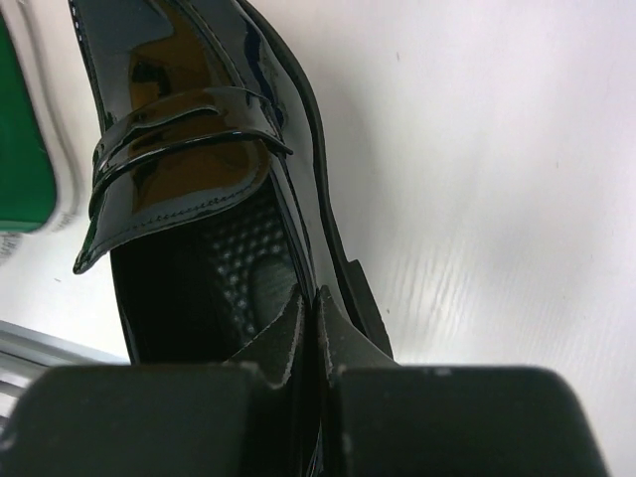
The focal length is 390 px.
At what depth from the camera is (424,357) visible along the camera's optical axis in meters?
0.272

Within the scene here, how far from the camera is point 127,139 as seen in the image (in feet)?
0.530

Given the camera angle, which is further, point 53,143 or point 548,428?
point 53,143

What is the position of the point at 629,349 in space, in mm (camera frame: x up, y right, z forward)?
(-72, 205, 252)

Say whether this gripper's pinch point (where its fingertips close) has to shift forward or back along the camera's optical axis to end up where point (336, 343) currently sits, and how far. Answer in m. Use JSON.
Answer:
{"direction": "back", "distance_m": 0.060}

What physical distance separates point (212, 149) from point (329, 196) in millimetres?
134

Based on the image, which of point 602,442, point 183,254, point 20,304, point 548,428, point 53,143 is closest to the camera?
point 548,428

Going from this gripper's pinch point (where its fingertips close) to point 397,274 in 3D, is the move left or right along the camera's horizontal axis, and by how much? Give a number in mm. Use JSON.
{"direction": "right", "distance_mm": 59}

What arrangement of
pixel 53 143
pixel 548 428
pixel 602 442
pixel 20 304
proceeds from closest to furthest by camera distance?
pixel 548 428
pixel 602 442
pixel 53 143
pixel 20 304

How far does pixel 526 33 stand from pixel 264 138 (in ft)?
0.690

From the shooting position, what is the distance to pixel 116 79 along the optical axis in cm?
18.4

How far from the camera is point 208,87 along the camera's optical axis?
0.170 m

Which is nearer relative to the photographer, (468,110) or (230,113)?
(230,113)

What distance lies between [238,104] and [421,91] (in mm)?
154

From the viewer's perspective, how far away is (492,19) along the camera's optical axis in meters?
0.256

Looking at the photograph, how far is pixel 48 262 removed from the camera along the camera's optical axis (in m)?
0.315

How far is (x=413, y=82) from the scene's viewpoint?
266 mm

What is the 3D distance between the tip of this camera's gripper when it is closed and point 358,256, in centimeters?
13.2

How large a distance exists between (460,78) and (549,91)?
57 mm

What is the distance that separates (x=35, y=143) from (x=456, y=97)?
0.986ft

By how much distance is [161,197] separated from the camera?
0.475 ft

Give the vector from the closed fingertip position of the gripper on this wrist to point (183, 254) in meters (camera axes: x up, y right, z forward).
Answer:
(0.013, -0.062, 0.039)

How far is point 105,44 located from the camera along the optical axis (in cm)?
18.8

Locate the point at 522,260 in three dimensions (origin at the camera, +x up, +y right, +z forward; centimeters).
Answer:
(-1.4, 13.9, 26.0)

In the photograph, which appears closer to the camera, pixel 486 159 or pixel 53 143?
pixel 486 159

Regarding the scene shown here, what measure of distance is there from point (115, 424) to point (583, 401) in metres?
0.312

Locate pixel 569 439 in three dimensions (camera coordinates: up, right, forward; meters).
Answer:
(-0.016, 0.020, 0.030)
